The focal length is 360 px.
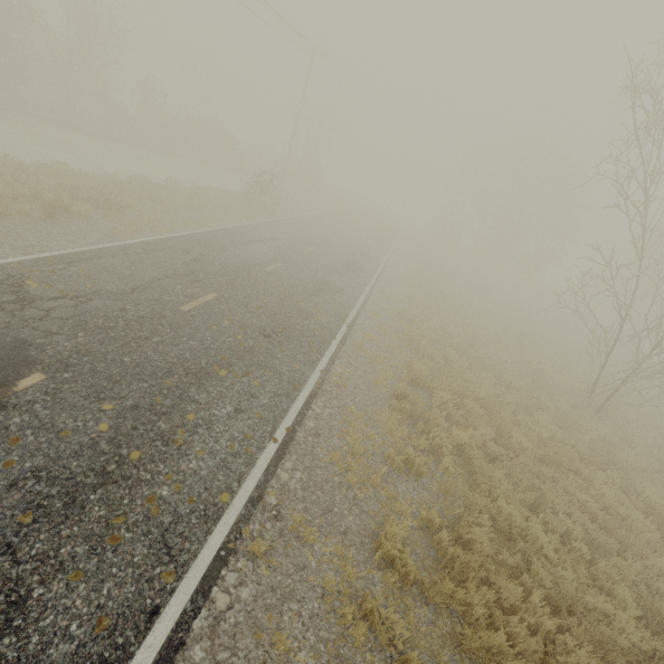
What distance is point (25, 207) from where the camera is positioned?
10.3 metres

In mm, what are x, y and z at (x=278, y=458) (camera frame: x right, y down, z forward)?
(-920, 2188, 6124)

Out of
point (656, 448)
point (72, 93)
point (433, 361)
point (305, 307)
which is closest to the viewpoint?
point (305, 307)

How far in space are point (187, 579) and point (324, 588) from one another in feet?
5.81

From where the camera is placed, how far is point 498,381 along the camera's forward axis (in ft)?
44.1

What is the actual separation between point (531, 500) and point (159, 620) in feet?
24.2

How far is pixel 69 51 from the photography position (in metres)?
25.0

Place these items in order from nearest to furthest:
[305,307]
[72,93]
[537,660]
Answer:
[537,660], [305,307], [72,93]

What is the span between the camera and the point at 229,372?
24.2 feet

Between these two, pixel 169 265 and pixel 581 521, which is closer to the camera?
pixel 581 521

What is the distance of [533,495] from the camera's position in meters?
7.88

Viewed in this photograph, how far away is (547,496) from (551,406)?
18.0 ft

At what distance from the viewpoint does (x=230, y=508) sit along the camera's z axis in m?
4.93

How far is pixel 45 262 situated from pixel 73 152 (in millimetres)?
16358

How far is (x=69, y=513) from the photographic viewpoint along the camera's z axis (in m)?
4.03

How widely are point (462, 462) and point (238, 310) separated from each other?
6845 millimetres

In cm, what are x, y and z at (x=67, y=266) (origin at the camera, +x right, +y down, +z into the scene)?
(-638, -157, 854)

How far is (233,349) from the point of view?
26.6ft

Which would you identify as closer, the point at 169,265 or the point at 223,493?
the point at 223,493

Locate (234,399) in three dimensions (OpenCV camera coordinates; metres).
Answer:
(-1.87, 1.29, 6.75)

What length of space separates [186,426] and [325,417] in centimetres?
298

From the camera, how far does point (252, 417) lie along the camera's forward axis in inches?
259

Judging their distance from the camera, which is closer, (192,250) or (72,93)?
(192,250)
